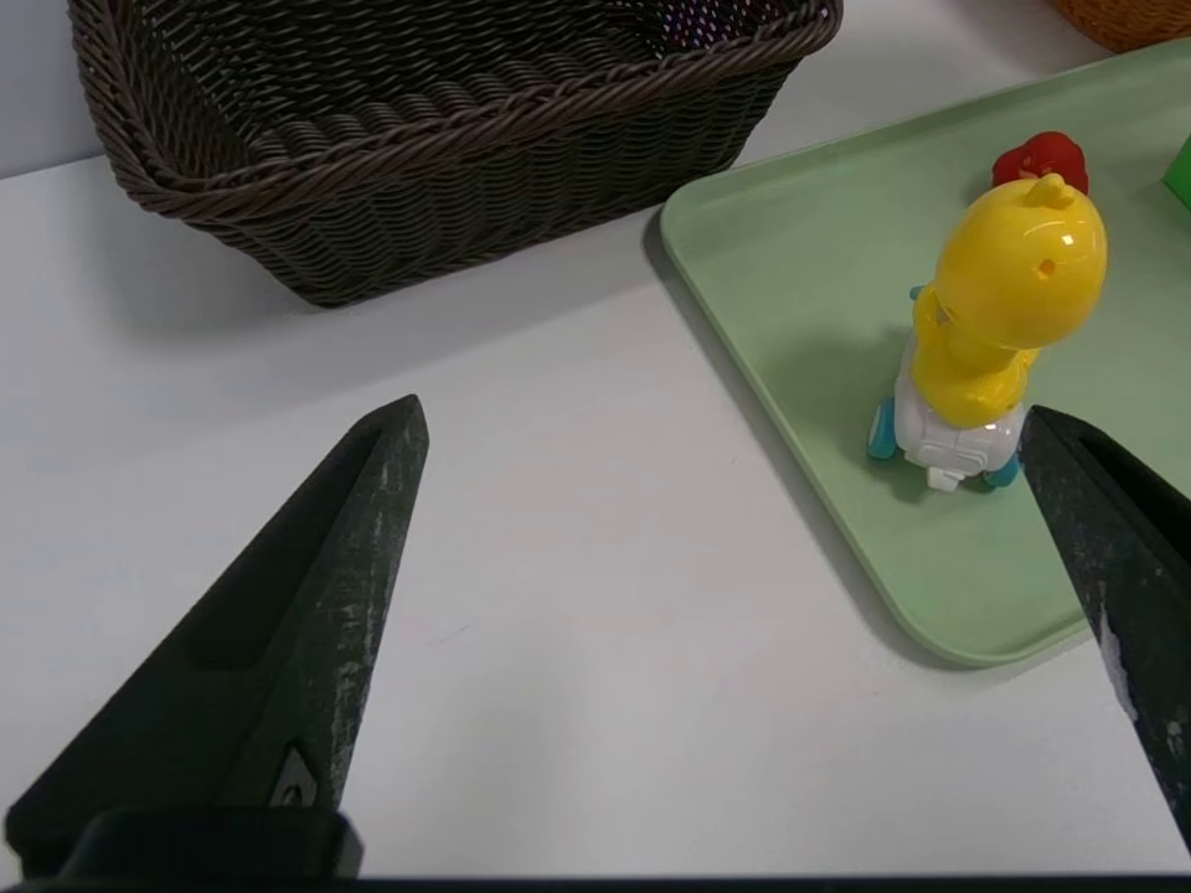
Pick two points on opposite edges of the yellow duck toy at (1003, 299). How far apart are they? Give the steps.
True span: about 11.2 cm
Opposite edges: (927, 468), (1060, 175)
Span in pixels = sqrt((1060 - 927)^2 + (468 - 175)^2) = 322 px
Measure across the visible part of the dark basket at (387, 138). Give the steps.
True span: about 26.5 cm
Opposite edges: (107, 153), (737, 153)
Span in pixels = 737 - 107 = 630 px
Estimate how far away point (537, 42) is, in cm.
45.8
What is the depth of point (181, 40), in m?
0.372
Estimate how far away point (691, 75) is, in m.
0.316
